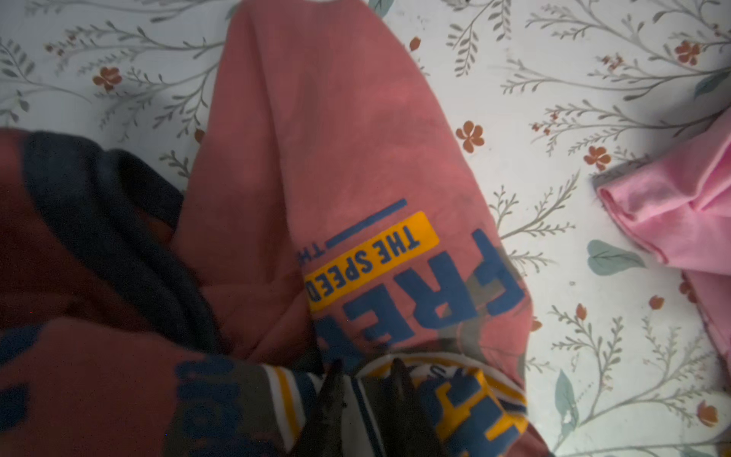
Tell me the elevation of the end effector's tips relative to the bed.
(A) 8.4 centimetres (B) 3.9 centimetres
(B) 3.9 centimetres
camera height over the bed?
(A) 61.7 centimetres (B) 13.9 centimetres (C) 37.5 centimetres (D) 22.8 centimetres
(B) 13.9 centimetres
